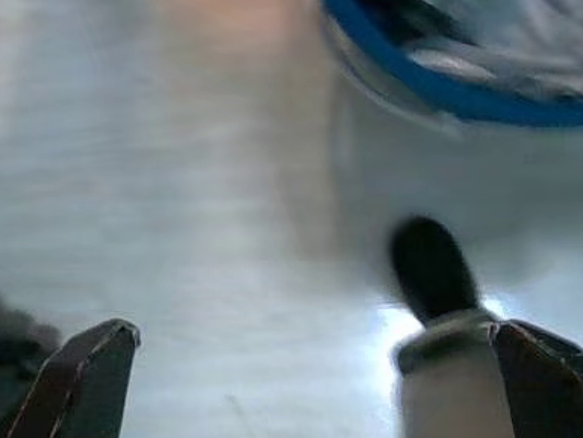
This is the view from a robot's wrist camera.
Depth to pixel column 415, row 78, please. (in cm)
36.2cm.

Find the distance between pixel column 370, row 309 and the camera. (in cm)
63.2cm.

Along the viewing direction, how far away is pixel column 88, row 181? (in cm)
65.7cm.

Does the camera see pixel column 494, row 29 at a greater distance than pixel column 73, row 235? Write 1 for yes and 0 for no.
0

